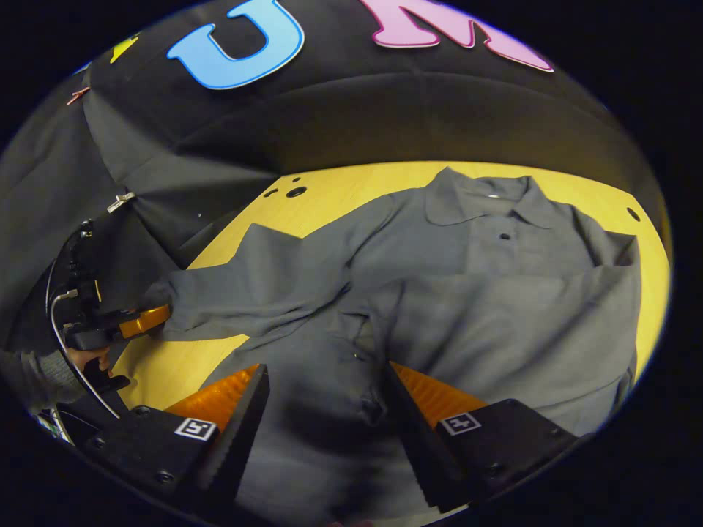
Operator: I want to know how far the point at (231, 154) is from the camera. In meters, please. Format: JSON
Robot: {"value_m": 0.536}
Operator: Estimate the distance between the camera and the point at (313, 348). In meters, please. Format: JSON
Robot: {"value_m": 0.227}
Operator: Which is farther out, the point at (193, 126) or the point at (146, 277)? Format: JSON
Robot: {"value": "point at (146, 277)"}
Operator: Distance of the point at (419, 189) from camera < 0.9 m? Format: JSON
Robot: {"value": true}
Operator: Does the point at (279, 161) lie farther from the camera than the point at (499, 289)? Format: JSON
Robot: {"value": true}
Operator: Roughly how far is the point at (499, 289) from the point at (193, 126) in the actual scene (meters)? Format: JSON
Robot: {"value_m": 0.743}
